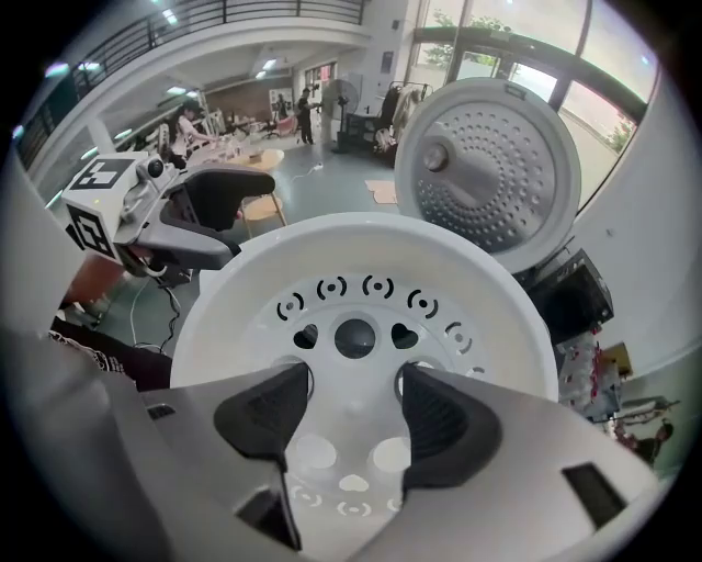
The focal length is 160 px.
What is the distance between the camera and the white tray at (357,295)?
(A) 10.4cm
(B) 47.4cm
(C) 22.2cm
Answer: A
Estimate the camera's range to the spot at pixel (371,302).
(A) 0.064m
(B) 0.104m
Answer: B
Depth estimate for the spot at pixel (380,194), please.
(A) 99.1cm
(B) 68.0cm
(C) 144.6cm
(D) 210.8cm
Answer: D
